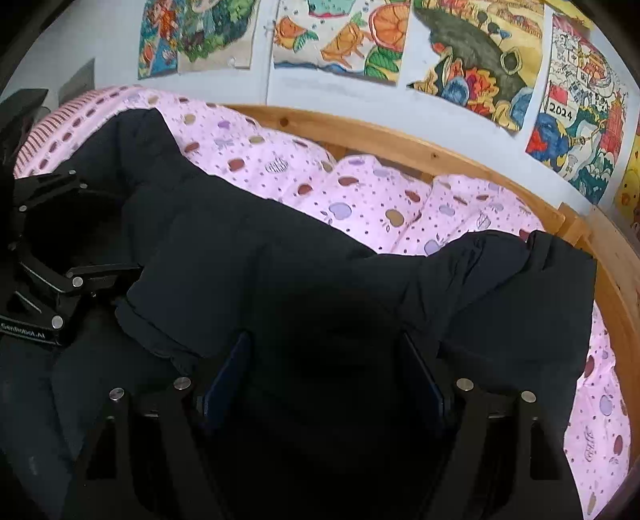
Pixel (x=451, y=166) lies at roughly 0.36 m from the camera.
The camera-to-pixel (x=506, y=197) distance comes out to 0.25 m.
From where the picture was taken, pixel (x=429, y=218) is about 0.22 m away.
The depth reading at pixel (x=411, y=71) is 0.33 m.
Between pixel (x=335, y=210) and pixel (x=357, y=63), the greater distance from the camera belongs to pixel (x=357, y=63).
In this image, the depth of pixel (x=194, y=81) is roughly 0.45 m.
